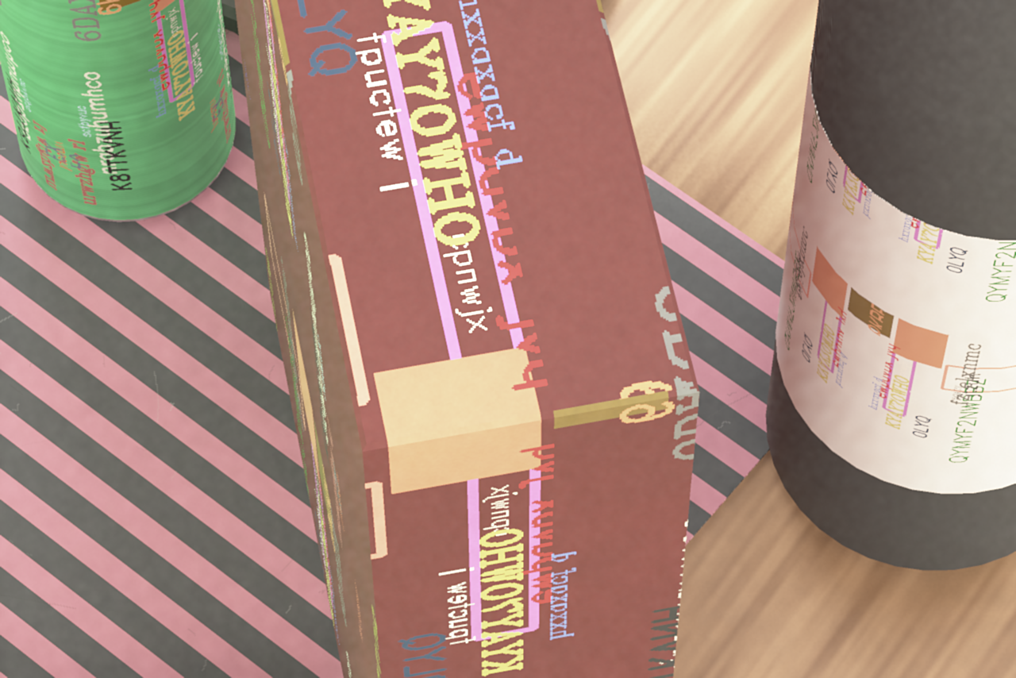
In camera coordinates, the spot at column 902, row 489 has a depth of 0.808 m.
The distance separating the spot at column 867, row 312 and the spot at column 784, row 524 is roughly 0.107 m.
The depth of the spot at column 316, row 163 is 0.576 m.
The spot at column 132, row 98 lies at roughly 0.835 m from the camera.
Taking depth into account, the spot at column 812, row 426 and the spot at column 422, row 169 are 0.254 m apart.
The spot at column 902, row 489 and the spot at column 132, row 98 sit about 0.196 m from each other.
